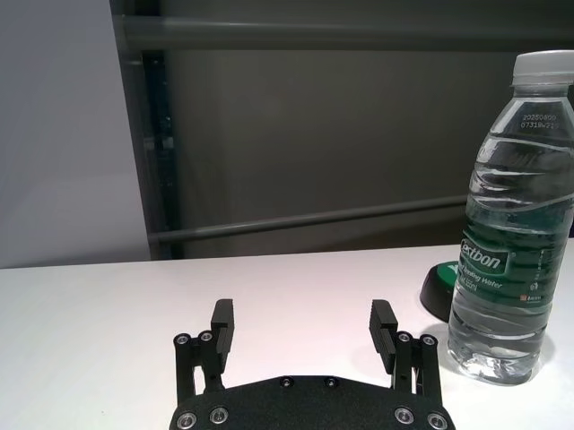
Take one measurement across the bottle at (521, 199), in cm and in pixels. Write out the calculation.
Actual size: about 22.8 cm
Edge pixels: (494, 381), (543, 52)
Size in the image = sqrt((543 - 494)^2 + (381 - 52)^2) = 333 px
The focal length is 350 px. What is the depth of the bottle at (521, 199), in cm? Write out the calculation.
Depth = focal length * actual size / size in the image = 350 * 22.8 / 333 = 24.0 cm
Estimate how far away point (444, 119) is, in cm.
94.2
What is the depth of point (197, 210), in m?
0.898
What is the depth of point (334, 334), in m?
0.318
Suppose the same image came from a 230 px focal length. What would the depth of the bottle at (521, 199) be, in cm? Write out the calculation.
Depth = focal length * actual size / size in the image = 230 * 22.8 / 333 = 15.7 cm
